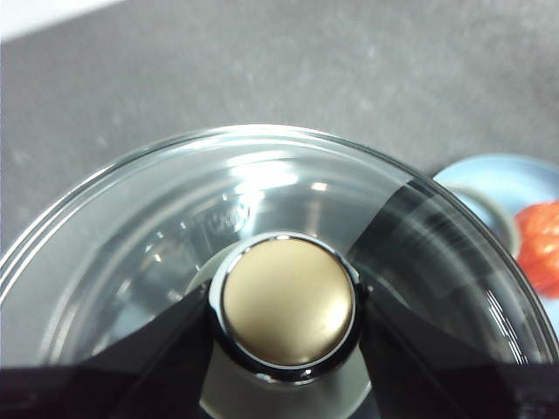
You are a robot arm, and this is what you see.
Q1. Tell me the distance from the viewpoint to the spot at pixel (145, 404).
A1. Roughly 0.076 m.

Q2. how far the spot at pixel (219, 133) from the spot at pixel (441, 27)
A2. Roughly 0.447 m.

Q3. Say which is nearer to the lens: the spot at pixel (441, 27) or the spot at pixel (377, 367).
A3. The spot at pixel (377, 367).

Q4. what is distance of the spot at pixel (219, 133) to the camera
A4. Roughly 0.186 m.

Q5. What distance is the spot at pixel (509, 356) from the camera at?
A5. Roughly 0.157 m.

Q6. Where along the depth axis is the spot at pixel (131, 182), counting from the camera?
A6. Roughly 0.178 m.

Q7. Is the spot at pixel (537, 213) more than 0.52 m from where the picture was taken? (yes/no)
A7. No.

